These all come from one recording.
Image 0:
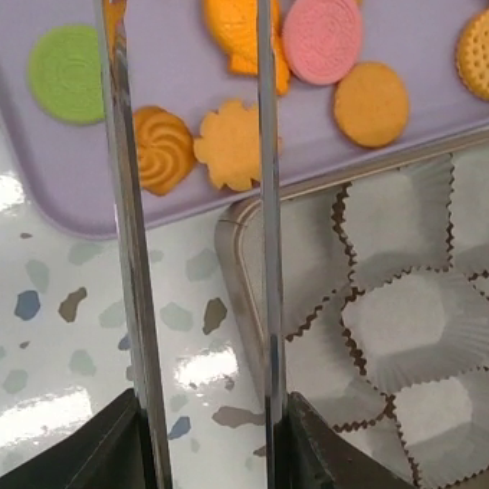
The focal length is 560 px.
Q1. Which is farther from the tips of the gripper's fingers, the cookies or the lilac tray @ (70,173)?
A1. The cookies

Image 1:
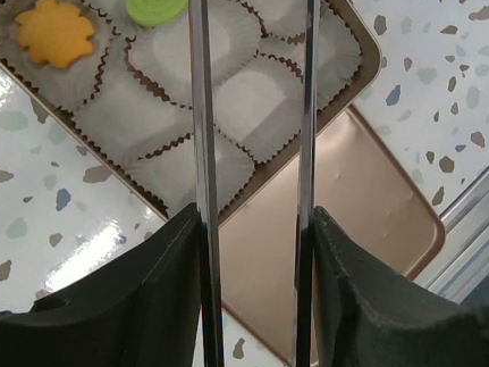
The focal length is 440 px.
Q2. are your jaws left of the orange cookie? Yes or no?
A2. No

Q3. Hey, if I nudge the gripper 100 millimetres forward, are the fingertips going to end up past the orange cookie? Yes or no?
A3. No

